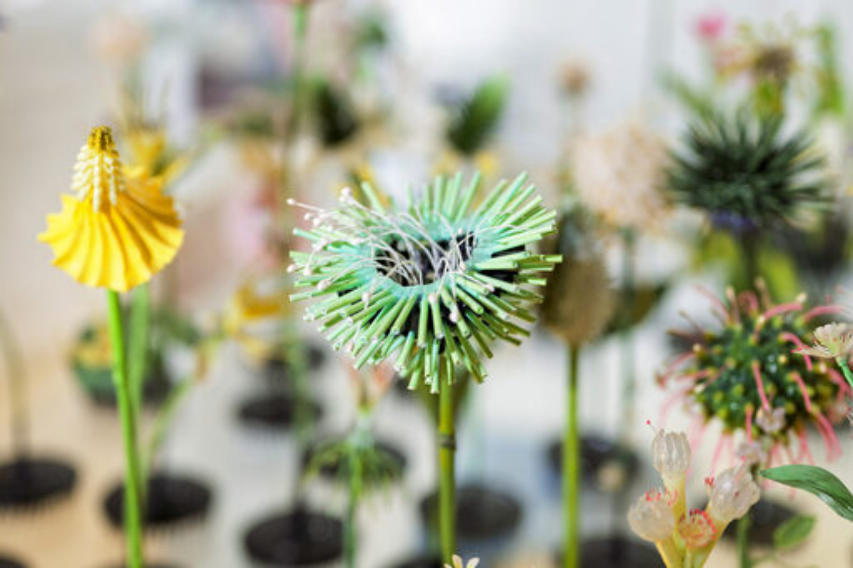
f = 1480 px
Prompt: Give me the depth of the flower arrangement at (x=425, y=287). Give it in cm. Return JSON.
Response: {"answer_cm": 38.0}

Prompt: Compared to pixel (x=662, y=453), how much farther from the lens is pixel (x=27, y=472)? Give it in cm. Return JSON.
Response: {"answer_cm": 32.4}

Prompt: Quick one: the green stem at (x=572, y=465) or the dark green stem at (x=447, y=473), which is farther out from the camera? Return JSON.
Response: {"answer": "green stem"}

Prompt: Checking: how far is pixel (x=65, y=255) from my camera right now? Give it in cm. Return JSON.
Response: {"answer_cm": 39.2}

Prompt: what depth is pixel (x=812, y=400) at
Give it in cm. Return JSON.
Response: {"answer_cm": 41.9}

